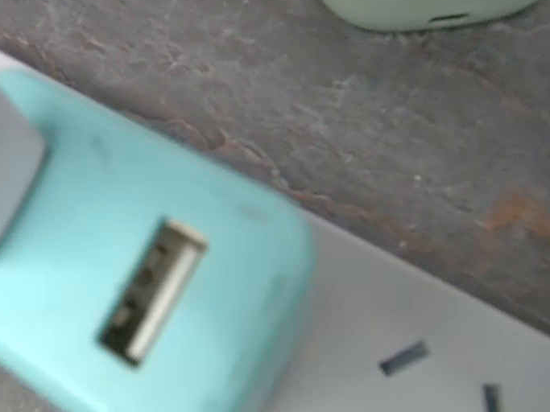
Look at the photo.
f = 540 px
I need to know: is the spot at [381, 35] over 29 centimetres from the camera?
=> No.
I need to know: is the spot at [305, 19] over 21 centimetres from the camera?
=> No.
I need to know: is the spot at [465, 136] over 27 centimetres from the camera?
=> No.
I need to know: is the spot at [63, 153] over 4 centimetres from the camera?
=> Yes.
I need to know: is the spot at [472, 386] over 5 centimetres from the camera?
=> Yes.
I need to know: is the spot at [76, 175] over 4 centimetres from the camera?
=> Yes.
